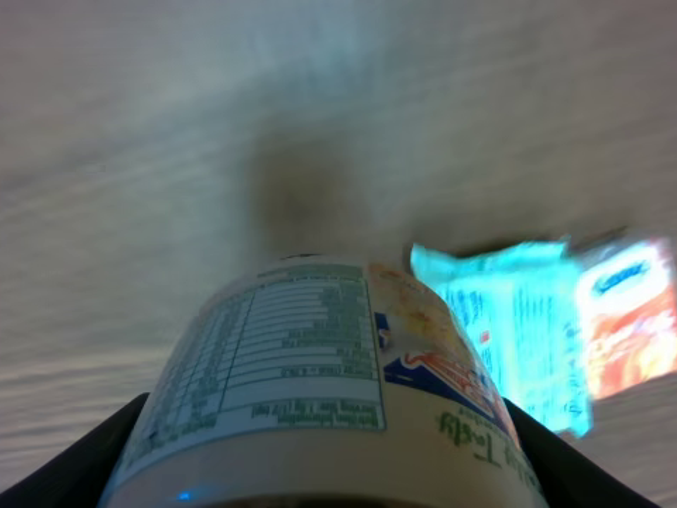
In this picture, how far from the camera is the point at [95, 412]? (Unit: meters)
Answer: Approximately 0.24 m.
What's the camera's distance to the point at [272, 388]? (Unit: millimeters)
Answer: Roughly 65 mm.
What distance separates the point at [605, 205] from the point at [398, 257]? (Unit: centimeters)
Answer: They're about 11 cm apart.
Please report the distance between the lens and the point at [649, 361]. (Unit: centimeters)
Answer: It's 23 cm away.
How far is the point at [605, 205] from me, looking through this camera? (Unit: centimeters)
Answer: Close to 23 cm.
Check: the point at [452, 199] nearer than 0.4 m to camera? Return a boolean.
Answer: True
